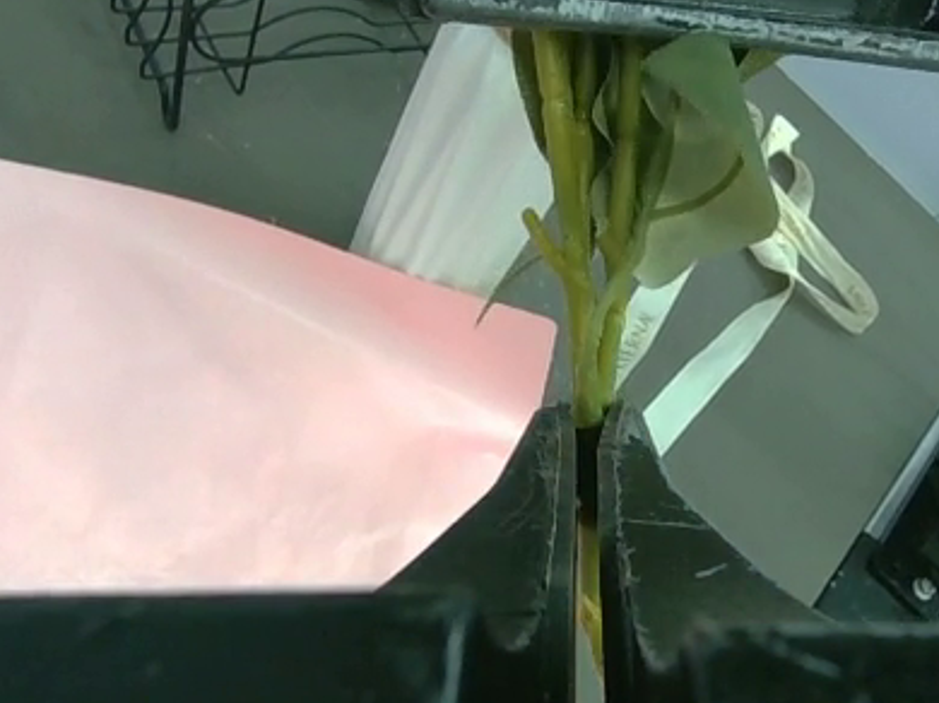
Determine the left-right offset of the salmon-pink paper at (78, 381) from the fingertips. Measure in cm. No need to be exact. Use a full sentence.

Seen from the wrist camera, the salmon-pink paper is offset from the fingertips by 24 centimetres to the left.

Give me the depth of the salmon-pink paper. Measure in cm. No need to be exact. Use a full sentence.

The salmon-pink paper lies at roughly 44 centimetres from the camera.

